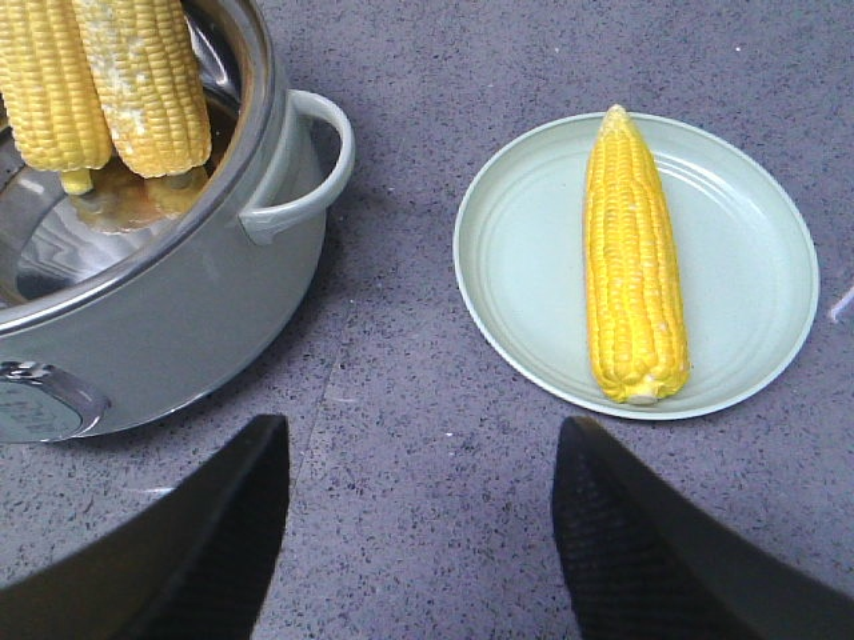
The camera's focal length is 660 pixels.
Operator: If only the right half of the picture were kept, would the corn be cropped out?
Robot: No.
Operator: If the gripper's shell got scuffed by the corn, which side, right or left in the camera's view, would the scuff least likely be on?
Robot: Left.
